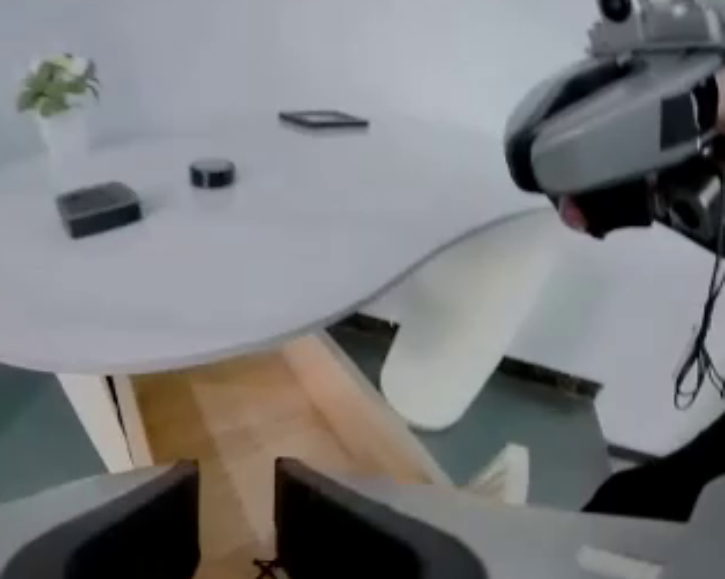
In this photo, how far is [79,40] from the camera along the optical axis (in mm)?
804

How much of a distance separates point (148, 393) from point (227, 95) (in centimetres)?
94.1

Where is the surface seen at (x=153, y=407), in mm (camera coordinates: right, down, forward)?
(-238, 143, 345)

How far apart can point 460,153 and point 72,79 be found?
2.076ft

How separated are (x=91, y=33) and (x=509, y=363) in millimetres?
1988

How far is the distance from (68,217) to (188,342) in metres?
0.153

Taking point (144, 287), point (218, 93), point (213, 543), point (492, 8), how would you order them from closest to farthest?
point (144, 287)
point (213, 543)
point (492, 8)
point (218, 93)

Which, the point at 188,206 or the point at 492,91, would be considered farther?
the point at 492,91

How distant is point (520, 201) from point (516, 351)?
3.021ft

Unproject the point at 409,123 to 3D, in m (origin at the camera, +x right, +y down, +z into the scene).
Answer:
(0.130, -0.399, 0.836)

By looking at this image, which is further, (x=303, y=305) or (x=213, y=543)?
(x=213, y=543)

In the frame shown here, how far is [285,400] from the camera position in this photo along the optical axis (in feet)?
1.346

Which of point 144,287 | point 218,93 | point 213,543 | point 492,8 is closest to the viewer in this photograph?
point 144,287

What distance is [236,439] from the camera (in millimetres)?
351

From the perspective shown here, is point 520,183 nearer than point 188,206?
Yes

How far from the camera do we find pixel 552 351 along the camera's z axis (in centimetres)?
125.2

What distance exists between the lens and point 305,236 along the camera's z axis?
265mm

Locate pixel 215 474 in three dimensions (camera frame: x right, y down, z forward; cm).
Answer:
(-14.2, 19.6, 31.4)

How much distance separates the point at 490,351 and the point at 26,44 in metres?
2.034

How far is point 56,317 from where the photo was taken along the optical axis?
0.138 metres

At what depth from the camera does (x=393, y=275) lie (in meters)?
0.250

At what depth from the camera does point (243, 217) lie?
0.884 ft

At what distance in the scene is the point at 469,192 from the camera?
0.451 metres
